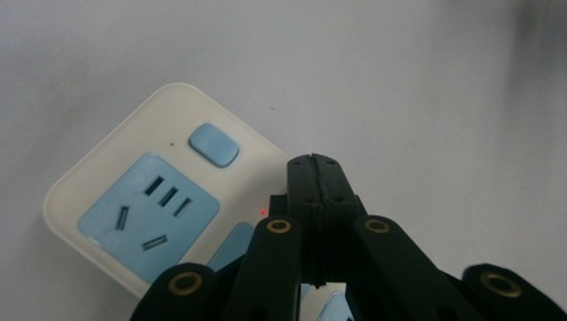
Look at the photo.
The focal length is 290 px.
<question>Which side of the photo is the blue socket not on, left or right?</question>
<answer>Right</answer>
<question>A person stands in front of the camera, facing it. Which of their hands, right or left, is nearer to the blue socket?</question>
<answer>Right</answer>
